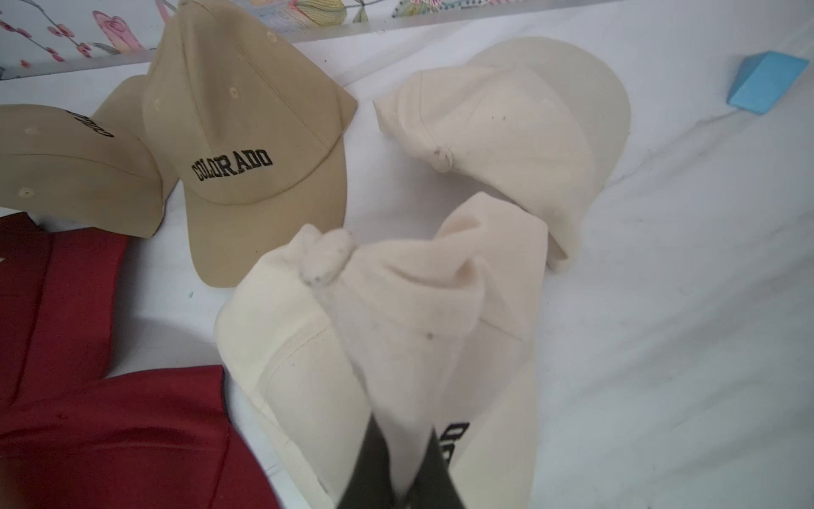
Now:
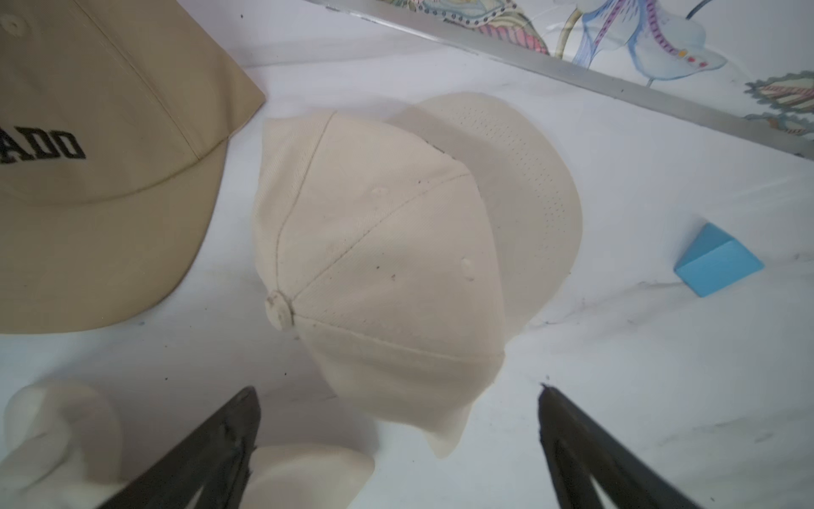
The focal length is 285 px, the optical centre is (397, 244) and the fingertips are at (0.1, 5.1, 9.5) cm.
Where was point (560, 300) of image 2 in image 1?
[629, 156]
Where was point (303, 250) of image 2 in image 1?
[444, 126]
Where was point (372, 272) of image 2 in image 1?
[490, 120]
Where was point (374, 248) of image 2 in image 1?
[486, 109]
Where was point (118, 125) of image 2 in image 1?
[285, 139]
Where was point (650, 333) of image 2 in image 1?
[722, 156]
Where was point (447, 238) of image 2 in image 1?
[530, 90]
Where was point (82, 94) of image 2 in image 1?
[266, 124]
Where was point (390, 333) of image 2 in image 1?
[515, 145]
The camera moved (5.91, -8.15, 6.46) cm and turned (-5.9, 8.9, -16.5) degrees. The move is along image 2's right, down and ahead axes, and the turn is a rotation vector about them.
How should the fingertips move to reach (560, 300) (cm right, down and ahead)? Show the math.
Match in image 1: (629, 156)
Lens distortion: small, but non-square pixels can throw off triangulation
Depth ≈ 21.0 cm
Right of the camera ≈ 12.0 cm
Down from the camera ≈ 3.9 cm
From the fingertips = (right, down, depth) − fingertips = (12.0, 3.9, 21.0) − (0.1, 5.1, 9.5) = (11.9, -1.2, 11.5) cm
If I closed now, would that point be between the fingertips? no
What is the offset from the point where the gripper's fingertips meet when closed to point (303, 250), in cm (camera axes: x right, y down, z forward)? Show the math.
Match in image 1: (444, 126)
Lens distortion: small, but non-square pixels can throw off triangulation
Depth ≈ 10.9 cm
Right of the camera = (x − centre x) × depth ÷ focal length = (303 − 397) × 10.9 ÷ 285 = -3.6 cm
Down from the camera = (y − centre y) × depth ÷ focal length = (250 − 244) × 10.9 ÷ 285 = 0.2 cm
From the fingertips = (right, down, depth) − fingertips = (-3.6, 0.2, 10.9) − (0.1, 5.1, 9.5) = (-3.7, -4.9, 1.4) cm
If I closed now, would that point be between the fingertips? no
